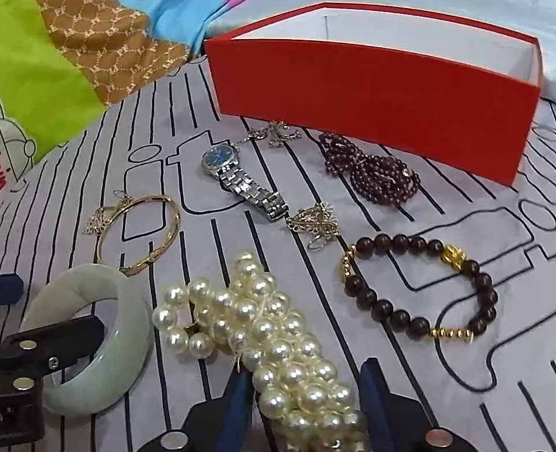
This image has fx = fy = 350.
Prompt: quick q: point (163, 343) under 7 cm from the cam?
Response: No

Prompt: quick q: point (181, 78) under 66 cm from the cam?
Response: Yes

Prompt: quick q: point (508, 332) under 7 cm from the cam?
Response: No

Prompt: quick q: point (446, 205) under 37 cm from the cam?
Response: Yes

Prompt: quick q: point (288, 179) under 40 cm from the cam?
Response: Yes

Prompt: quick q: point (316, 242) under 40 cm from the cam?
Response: Yes

